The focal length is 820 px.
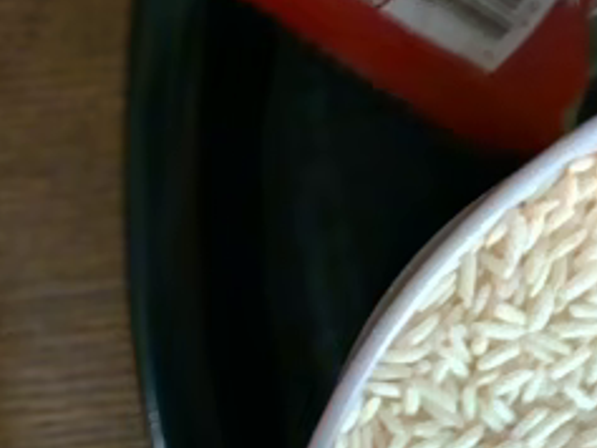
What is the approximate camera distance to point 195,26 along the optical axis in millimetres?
94

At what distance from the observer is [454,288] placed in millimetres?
103

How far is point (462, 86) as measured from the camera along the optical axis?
0.102 meters

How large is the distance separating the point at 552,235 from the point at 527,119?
15mm

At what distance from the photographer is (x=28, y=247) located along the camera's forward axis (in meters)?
0.119

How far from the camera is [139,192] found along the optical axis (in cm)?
9.7

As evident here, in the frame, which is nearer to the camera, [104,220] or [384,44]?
[384,44]

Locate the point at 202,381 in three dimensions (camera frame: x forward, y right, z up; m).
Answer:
(0.104, -0.012, -0.020)

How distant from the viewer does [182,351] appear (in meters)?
0.102

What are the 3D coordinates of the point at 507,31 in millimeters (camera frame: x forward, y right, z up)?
(95, 24, 22)

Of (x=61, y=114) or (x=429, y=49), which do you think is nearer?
(x=429, y=49)

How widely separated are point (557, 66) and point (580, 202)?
17 millimetres

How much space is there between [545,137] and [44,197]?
70 millimetres

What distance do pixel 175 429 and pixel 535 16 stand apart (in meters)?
0.066

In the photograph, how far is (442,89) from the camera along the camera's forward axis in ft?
0.337

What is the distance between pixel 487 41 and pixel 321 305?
0.141 ft

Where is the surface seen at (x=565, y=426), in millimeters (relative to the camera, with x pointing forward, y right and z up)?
(108, 36, -27)

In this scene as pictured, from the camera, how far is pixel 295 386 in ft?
0.383

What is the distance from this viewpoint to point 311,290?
116 millimetres
